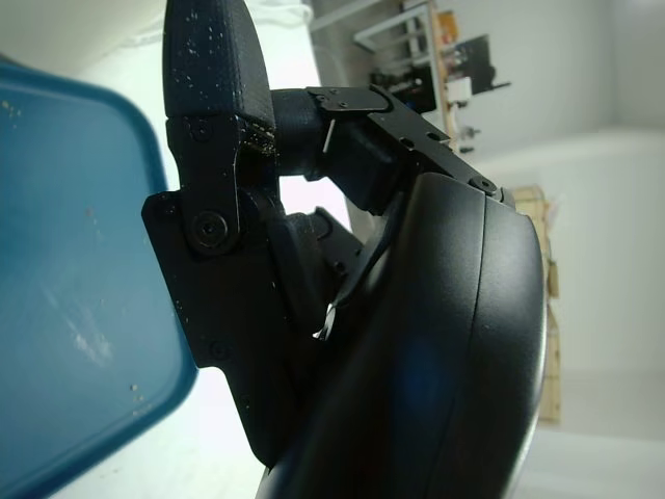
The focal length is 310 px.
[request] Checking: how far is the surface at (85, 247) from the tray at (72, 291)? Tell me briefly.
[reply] Somewhere around 0.029 m.
